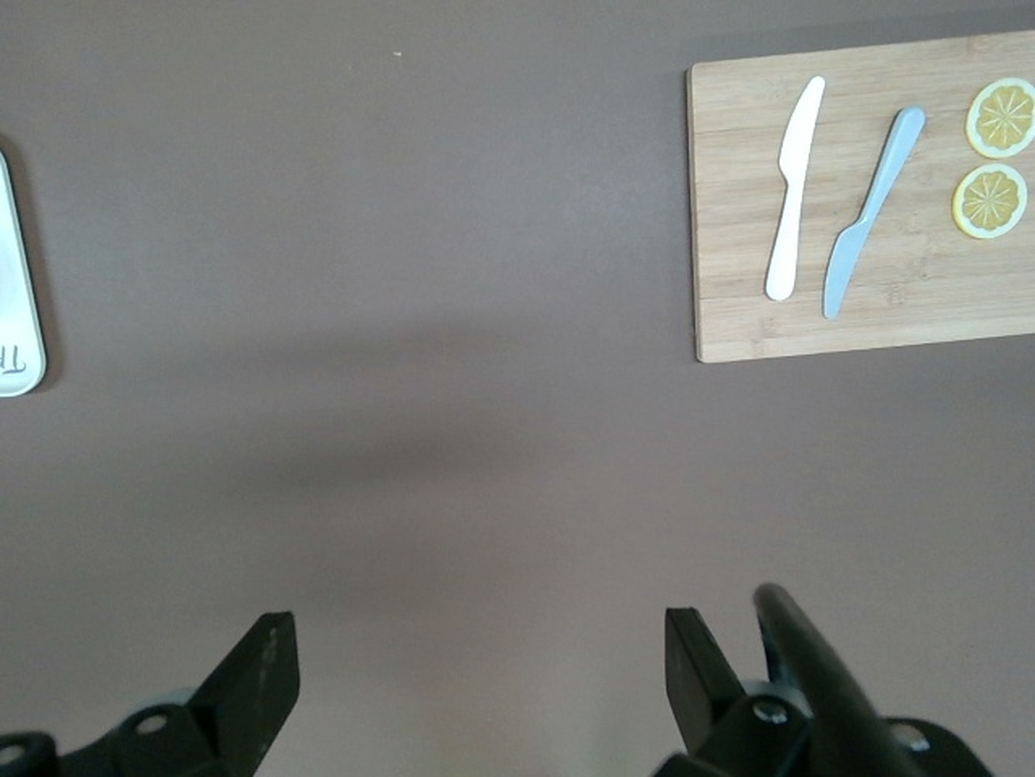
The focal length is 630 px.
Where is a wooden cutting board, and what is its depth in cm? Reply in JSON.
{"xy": [857, 211], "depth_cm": 50.6}
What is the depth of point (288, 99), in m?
0.496
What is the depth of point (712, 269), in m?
0.514
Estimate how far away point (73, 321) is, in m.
0.531
